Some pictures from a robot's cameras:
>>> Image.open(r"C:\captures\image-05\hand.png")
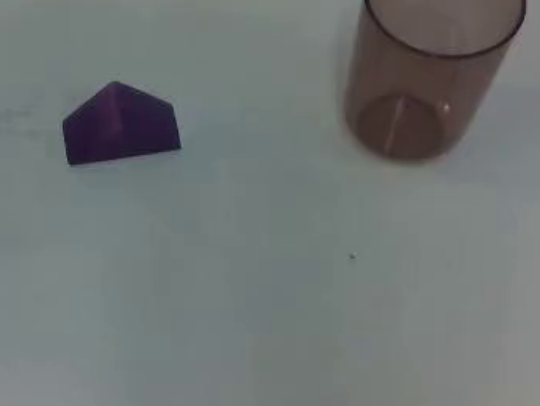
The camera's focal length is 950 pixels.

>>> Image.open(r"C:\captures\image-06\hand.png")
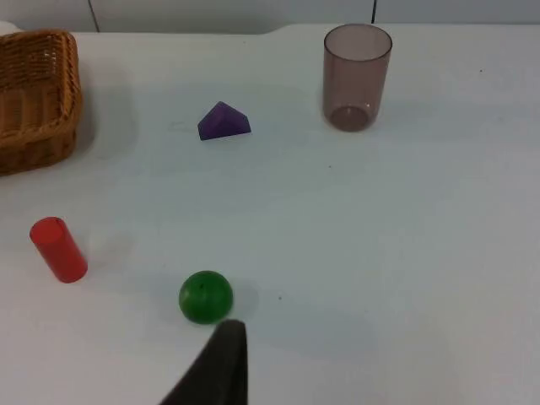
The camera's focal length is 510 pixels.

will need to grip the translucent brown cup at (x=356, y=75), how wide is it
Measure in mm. Approximately 63 mm.
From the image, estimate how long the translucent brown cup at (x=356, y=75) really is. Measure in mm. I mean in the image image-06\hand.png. I'd guess 112 mm.
